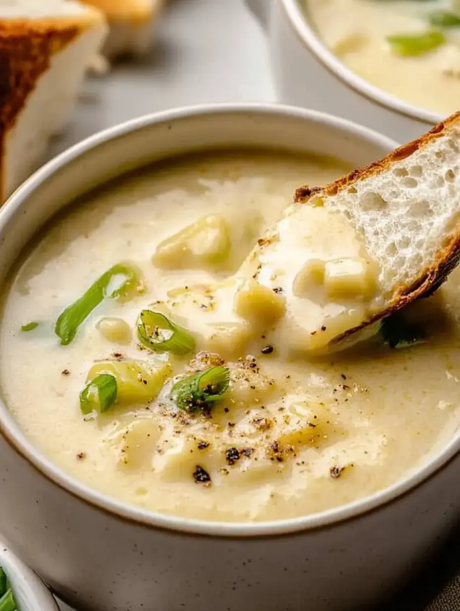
Prompt: Report the depth value at the sliced green onion at [94, 295]. In centimeters, please. Number only.
Response: 37.3

Prompt: How much does the diced potato at [134, 378] measure along its longest side in centimeters? Number only.
Response: 1.7

Prompt: How long is the sliced green onion at [94, 295], measured along its longest visible side in centimeters? Number only.
Response: 2.5

